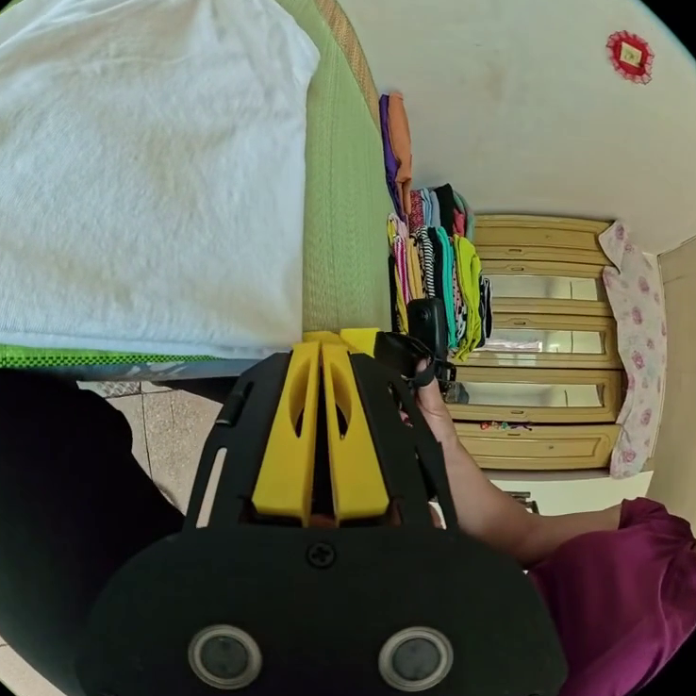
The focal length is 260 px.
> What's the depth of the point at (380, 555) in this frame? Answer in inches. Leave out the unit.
1.8
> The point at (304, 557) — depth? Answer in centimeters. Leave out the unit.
4.5
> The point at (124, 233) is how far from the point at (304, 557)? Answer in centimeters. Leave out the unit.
15.9
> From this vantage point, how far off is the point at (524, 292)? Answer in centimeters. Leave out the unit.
194.5
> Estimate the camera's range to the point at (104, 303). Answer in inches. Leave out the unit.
3.6
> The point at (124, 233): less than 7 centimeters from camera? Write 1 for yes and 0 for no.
0
